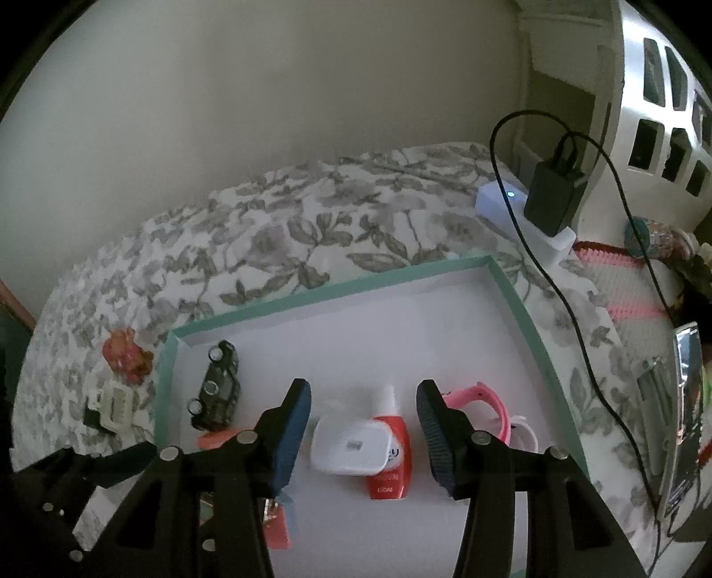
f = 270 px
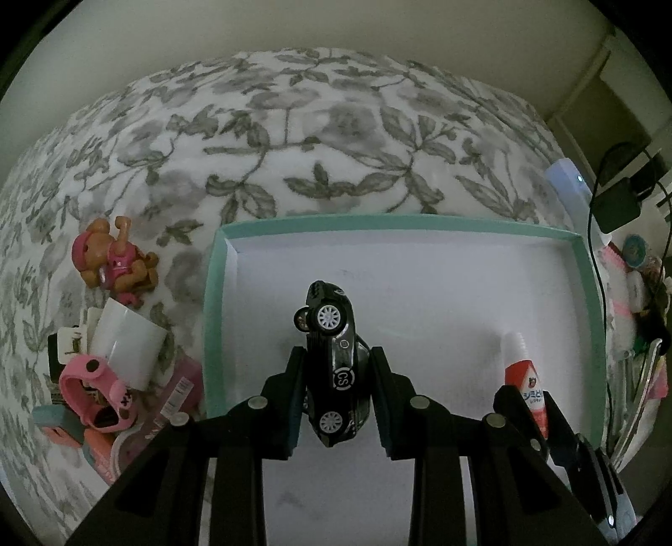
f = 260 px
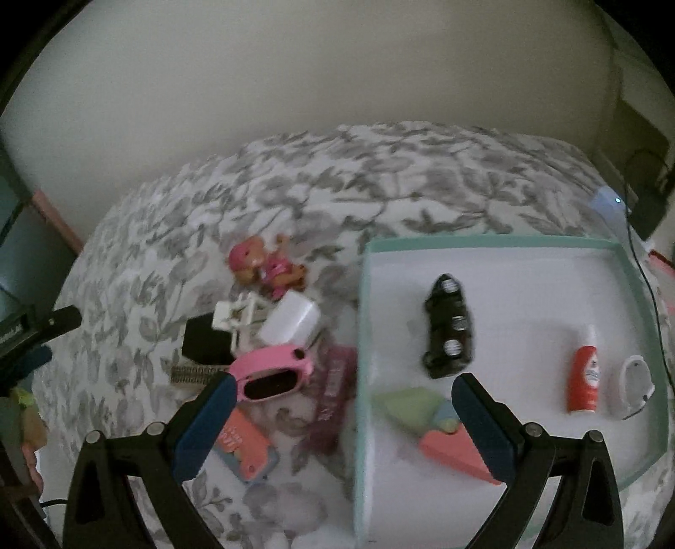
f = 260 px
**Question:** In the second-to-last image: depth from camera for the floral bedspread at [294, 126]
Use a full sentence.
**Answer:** Measured from the camera, the floral bedspread at [294, 126] is 7.2 inches away.

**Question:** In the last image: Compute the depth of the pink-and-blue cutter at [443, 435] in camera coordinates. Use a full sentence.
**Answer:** From the lens, the pink-and-blue cutter at [443, 435] is about 5.2 inches away.

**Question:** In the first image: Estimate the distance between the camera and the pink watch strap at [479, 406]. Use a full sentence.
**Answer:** The pink watch strap at [479, 406] appears at a camera distance of 6.6 inches.

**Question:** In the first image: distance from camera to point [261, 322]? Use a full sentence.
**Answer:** Point [261, 322] has a depth from the camera of 8.7 inches.

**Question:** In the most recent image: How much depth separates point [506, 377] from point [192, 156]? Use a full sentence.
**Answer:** The depth offset of point [192, 156] relative to point [506, 377] is 13.6 inches.

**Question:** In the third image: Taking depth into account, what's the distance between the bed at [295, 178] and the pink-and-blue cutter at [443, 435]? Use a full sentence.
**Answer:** Measured in 3D, the distance from the bed at [295, 178] to the pink-and-blue cutter at [443, 435] is 13.5 inches.

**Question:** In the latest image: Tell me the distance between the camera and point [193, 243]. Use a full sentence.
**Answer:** From the lens, point [193, 243] is about 12.0 inches away.

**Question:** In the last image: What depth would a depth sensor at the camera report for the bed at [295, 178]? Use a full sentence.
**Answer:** From where the picture was taken, the bed at [295, 178] is about 13.0 inches away.

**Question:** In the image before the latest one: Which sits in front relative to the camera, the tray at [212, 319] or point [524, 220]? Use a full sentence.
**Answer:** Of the tray at [212, 319] and point [524, 220], the shallower in depth is the tray at [212, 319].

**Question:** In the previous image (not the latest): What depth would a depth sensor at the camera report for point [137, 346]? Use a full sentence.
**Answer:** Point [137, 346] appears at a camera distance of 4.1 inches.

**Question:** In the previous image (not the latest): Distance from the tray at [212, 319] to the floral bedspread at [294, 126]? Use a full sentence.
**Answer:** A straight line from the floral bedspread at [294, 126] to the tray at [212, 319] would be 6.6 inches long.

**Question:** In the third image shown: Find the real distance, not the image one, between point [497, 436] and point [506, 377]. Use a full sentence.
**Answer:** The 3D distance between point [497, 436] and point [506, 377] comes to 4.6 inches.

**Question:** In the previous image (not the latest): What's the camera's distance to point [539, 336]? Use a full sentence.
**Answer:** From the lens, point [539, 336] is about 6.0 inches away.

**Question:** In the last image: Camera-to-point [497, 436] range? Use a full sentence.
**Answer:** Point [497, 436] is at a depth of 2.6 inches.

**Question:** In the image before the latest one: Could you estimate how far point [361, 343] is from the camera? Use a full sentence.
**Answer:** Looking through the camera, point [361, 343] is about 4.5 inches away.

